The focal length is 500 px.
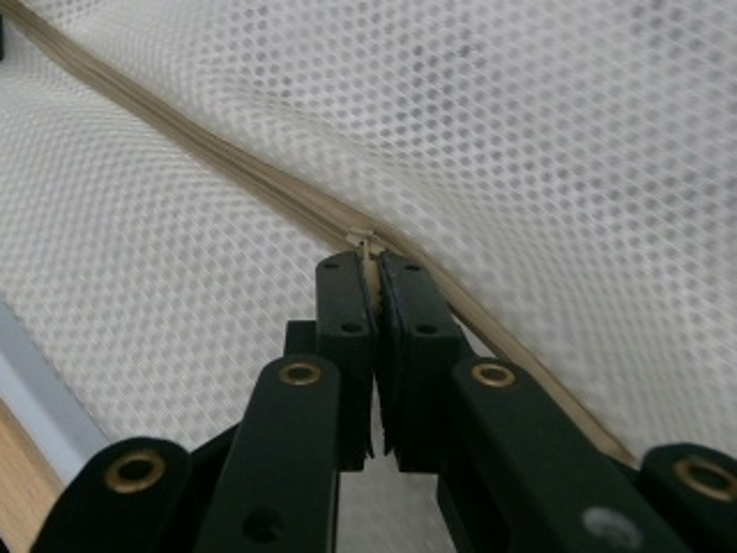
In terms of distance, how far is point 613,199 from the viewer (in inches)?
4.70

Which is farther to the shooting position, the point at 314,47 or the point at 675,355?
the point at 314,47

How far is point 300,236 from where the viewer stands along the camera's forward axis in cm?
13.4

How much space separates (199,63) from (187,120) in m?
0.020

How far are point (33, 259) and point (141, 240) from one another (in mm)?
44

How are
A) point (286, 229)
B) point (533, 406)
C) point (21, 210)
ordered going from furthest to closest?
point (21, 210) → point (286, 229) → point (533, 406)

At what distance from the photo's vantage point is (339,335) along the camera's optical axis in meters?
0.076

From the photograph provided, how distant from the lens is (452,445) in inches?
2.89

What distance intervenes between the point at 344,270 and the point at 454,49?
70mm

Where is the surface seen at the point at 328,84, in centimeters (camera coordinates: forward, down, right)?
(15.2, -5.9, -1.3)

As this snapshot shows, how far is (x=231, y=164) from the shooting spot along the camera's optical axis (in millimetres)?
157

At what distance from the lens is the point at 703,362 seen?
106 millimetres

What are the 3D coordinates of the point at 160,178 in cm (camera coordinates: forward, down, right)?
(15.7, -3.2, -6.8)

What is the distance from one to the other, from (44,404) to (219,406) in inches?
3.20

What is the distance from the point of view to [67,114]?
0.587 ft

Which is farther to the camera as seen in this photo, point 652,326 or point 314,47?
point 314,47

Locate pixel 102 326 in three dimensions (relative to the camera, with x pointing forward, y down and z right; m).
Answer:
(0.138, 0.014, -0.077)

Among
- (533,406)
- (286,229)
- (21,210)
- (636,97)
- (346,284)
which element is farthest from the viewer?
(21,210)

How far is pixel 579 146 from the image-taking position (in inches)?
4.78

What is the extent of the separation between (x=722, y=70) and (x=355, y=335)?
9.3 cm

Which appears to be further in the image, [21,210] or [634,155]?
[21,210]

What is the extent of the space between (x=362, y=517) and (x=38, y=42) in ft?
0.754

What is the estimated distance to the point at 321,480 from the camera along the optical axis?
0.170 ft
